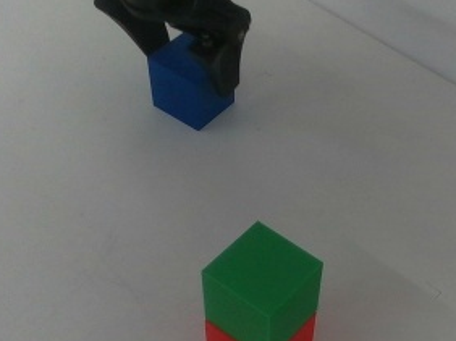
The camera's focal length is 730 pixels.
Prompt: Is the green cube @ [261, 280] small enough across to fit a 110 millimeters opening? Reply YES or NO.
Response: YES.

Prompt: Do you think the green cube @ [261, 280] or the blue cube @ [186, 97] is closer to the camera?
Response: green cube

